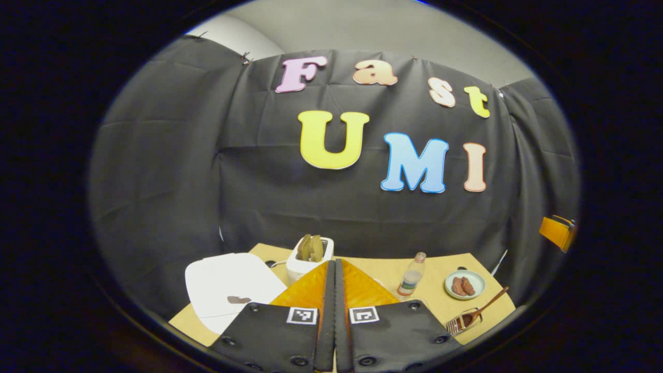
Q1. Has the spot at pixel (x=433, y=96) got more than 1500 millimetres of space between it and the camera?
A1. No

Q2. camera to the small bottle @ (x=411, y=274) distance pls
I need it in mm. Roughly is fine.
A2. 387 millimetres

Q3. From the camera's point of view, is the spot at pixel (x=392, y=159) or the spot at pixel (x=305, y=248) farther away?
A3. The spot at pixel (x=392, y=159)

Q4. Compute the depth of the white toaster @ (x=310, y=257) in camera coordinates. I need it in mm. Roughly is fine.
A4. 509 millimetres

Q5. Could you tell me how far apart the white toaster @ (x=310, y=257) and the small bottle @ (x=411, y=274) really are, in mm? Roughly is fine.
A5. 335 millimetres

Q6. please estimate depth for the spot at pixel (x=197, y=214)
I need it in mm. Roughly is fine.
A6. 680 millimetres

